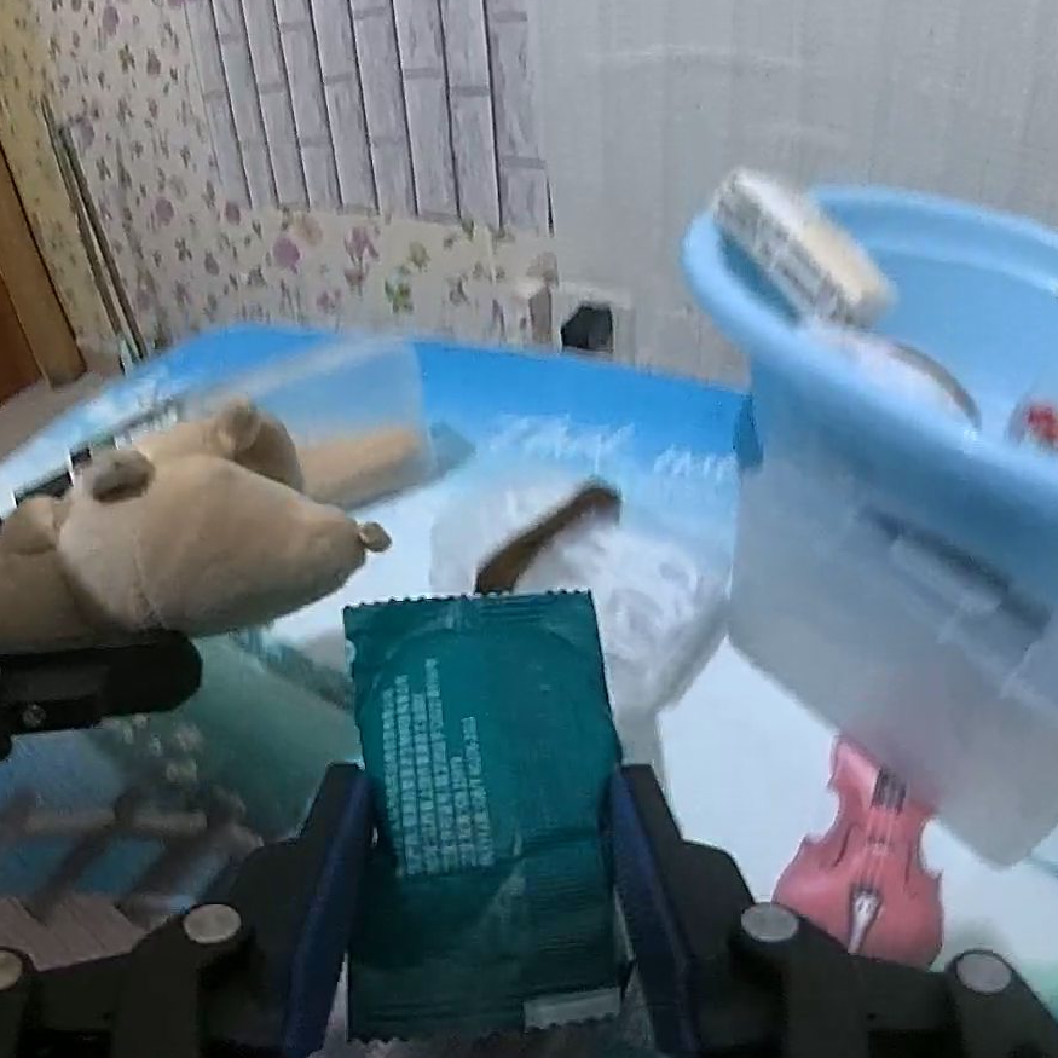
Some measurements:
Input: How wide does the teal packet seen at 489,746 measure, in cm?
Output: roughly 3.5cm
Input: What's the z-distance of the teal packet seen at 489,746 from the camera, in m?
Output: roughly 0.122m
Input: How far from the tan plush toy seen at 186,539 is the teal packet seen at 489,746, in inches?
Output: roughly 2.7in
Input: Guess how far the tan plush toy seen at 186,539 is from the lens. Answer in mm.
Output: roughly 135mm
